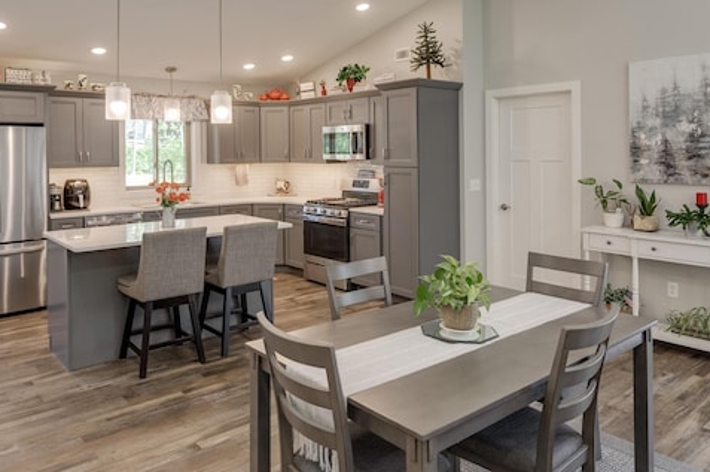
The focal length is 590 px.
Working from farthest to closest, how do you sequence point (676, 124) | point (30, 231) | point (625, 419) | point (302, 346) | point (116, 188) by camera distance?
1. point (116, 188)
2. point (30, 231)
3. point (676, 124)
4. point (625, 419)
5. point (302, 346)

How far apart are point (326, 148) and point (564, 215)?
2730 millimetres

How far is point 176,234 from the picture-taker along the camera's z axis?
3866mm

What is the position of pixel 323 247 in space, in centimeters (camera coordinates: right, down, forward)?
(-35, 13, 659)

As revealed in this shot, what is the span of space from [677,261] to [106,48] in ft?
17.9

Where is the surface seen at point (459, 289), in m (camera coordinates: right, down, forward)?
(0.38, 0.20, 2.18)

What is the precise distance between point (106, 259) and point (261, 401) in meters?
2.49

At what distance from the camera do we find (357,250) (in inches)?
244

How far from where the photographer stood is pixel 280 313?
18.1 feet

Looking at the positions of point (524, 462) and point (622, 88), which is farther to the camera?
point (622, 88)

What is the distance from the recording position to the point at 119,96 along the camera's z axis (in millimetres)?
3785

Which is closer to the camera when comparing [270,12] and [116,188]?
[270,12]

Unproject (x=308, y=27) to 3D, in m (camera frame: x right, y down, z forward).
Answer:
(-0.48, -2.16, 5.97)

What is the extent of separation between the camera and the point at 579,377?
6.29 feet

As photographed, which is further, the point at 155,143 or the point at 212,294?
the point at 155,143

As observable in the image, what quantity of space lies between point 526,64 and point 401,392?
169 inches

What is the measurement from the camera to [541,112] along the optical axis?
5.29 m

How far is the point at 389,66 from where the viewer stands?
6.27m

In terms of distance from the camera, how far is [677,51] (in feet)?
14.1

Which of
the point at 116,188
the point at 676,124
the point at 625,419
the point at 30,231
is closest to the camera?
the point at 625,419

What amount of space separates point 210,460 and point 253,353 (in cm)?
107

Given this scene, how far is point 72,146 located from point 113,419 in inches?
150

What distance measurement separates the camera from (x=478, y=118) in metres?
5.66
